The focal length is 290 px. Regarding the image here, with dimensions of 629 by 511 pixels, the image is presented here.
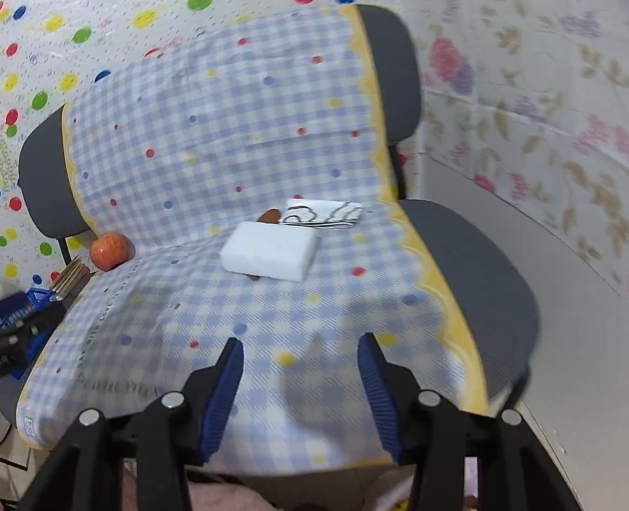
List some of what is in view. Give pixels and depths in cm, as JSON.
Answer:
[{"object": "printed wrapper", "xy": [323, 213], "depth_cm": 44.5}, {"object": "white foam block", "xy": [271, 251], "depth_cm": 33.2}, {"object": "orange-red apple", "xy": [111, 251], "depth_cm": 44.1}, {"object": "checked cloth", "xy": [186, 314], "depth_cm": 29.9}]

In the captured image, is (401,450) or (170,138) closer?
(401,450)

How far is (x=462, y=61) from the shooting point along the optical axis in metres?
0.45

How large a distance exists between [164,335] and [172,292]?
7.8 centimetres

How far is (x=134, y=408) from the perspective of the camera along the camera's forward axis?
208mm

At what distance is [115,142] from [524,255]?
0.80 meters

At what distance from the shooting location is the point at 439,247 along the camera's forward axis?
0.33 metres

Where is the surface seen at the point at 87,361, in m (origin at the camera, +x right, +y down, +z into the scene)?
(-0.278, 0.127, 0.259)

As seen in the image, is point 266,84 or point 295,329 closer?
point 295,329

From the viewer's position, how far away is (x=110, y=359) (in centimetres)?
25.3

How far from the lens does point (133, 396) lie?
0.21m

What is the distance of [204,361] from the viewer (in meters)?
0.25

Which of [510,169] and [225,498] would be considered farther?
[510,169]

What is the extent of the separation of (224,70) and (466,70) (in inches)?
18.61

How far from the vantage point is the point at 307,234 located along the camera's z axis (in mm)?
351

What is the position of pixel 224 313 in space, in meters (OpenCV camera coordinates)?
(-0.097, 0.062, 0.300)

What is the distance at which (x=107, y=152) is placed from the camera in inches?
15.59

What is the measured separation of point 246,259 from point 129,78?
0.39 meters
